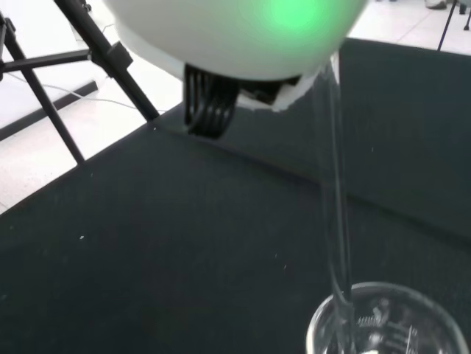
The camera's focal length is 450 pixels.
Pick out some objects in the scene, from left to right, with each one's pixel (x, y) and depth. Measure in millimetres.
black tripod: [115, 60]; 560 mm
clear glass beaker: [390, 318]; 228 mm

